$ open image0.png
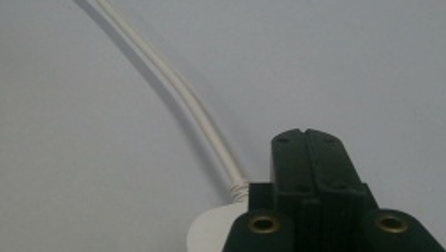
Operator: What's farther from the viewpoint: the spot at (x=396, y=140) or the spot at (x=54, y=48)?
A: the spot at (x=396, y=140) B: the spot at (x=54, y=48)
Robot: B
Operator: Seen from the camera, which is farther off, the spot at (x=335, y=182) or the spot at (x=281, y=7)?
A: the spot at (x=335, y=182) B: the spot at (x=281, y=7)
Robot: B
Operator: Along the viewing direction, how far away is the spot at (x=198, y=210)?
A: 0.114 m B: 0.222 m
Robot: B
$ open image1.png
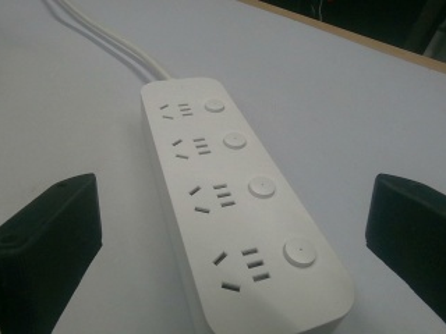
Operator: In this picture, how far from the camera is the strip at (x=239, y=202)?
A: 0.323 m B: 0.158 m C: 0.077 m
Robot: B
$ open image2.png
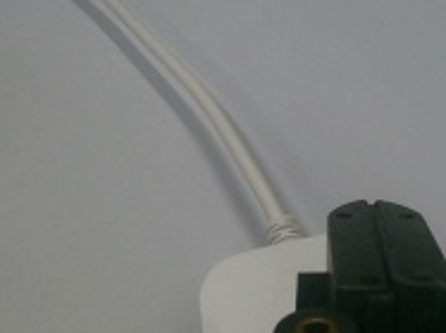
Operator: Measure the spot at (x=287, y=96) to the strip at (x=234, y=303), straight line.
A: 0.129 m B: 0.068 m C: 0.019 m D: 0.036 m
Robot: A
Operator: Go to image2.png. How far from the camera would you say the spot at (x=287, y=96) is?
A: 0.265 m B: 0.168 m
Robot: A
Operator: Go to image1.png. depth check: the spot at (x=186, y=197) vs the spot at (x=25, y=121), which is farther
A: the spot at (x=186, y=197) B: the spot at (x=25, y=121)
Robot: B
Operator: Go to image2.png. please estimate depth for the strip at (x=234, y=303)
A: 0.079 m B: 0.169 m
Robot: B
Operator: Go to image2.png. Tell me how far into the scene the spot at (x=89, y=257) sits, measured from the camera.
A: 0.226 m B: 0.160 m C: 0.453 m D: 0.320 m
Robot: A
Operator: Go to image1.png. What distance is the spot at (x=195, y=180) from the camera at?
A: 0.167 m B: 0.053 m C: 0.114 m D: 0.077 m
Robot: A
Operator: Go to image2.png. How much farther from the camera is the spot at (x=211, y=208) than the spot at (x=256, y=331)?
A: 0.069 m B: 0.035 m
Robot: A
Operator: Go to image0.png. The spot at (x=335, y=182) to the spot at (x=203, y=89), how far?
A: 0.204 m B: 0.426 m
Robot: A
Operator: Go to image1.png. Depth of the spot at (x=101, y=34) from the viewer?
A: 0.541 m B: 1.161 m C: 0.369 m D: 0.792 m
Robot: C
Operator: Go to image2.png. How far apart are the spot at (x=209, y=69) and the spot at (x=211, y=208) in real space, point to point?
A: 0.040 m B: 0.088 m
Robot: B
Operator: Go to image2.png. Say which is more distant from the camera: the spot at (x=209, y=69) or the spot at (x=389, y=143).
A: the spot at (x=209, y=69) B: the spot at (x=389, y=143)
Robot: A
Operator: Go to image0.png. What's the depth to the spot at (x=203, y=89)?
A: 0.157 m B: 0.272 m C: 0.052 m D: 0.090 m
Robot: B
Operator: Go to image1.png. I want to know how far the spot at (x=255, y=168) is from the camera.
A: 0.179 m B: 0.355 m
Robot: A
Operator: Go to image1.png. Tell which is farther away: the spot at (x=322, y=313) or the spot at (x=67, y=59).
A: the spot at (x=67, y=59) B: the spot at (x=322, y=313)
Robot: A
